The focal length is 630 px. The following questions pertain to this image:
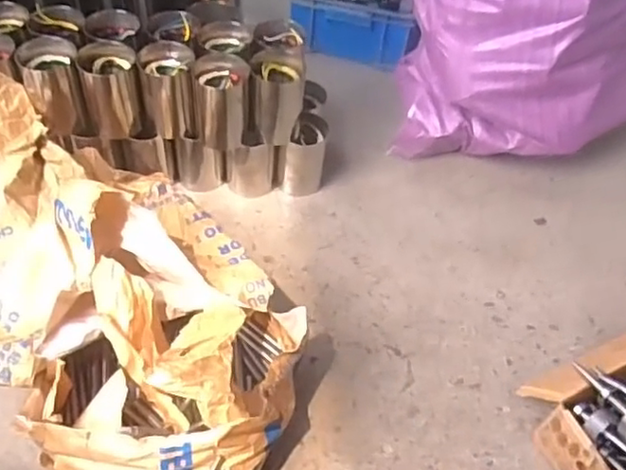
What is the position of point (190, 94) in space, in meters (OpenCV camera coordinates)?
(-0.197, -0.226, 1.007)

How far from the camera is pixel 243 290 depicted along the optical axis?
0.834 meters

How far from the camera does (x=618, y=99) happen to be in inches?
46.68

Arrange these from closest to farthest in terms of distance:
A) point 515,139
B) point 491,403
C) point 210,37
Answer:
point 491,403 → point 210,37 → point 515,139

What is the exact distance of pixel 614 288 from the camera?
109.5 centimetres

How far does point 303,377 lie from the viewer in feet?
3.081

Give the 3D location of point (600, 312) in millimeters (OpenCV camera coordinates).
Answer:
(483, 129, 1063)

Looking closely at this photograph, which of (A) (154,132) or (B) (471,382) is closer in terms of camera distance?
(B) (471,382)

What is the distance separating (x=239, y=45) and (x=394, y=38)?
444 millimetres

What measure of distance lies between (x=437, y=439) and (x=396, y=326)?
0.193 meters

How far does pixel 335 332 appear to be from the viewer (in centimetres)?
100.2

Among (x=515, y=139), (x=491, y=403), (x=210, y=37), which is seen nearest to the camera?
(x=491, y=403)

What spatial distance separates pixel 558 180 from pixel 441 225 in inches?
10.88

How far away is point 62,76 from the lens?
3.201 ft

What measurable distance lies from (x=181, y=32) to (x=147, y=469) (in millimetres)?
718

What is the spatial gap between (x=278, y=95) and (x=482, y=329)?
50.4 cm

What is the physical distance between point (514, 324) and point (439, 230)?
0.216 m

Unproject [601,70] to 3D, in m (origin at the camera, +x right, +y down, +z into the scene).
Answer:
(0.512, -0.291, 1.123)

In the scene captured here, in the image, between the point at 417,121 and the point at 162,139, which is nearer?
the point at 162,139

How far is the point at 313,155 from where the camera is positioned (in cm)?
112.9

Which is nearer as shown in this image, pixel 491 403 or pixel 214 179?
pixel 491 403

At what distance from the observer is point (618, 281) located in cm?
110.4

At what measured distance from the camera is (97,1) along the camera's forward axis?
1.098 metres
